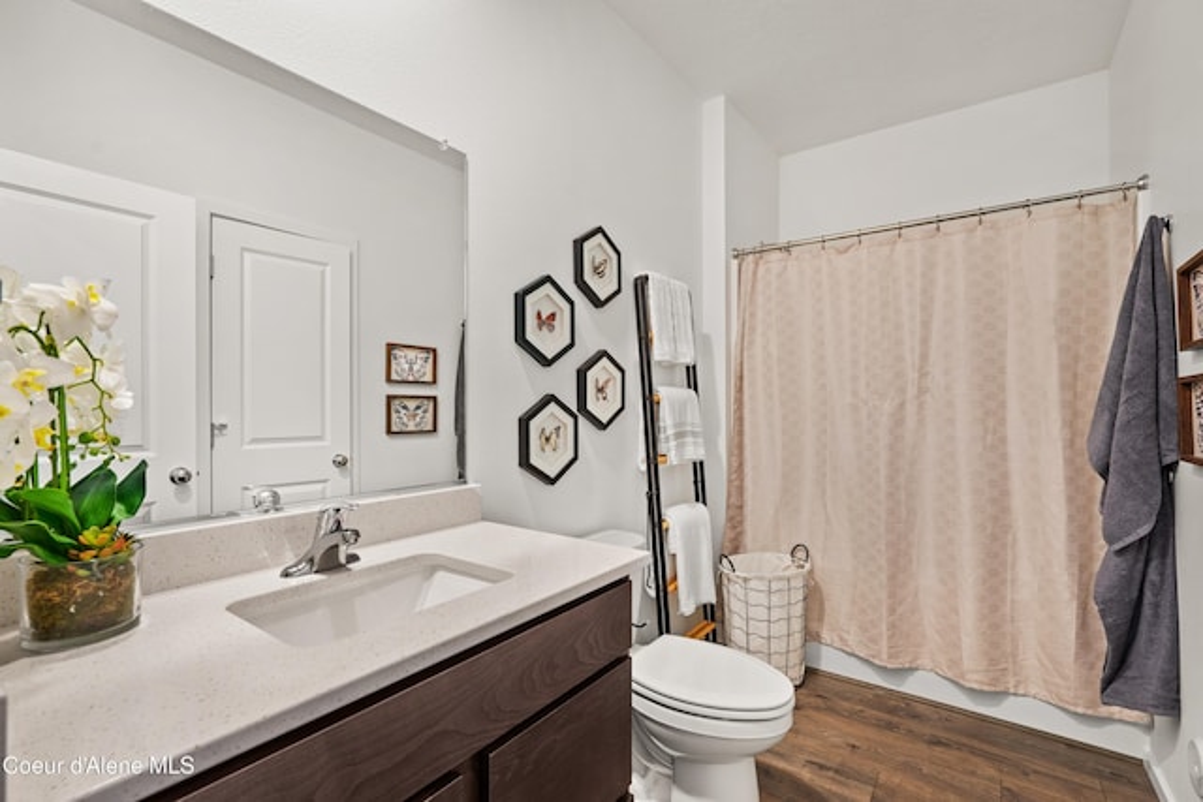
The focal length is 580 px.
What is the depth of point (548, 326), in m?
1.732
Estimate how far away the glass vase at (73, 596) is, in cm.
71.2
